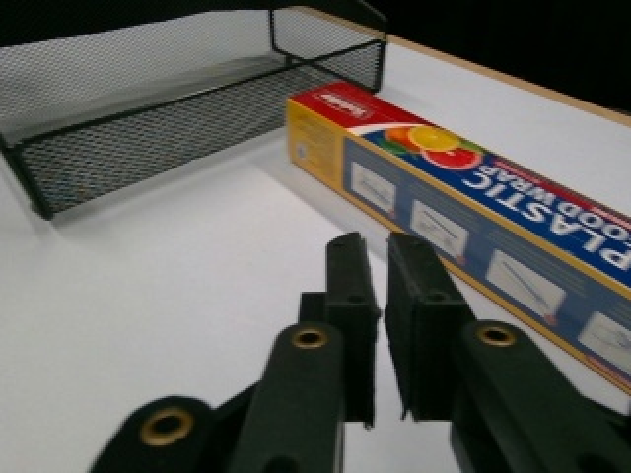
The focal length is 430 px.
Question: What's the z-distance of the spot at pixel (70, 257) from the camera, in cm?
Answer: 26.2 cm.

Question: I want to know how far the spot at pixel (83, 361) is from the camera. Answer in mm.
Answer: 211 mm.

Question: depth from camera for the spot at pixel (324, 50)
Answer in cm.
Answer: 44.9 cm.

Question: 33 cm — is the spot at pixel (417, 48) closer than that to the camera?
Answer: Nope.

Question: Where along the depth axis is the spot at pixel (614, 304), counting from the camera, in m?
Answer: 0.177 m.

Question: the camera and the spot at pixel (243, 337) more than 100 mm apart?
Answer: Yep.

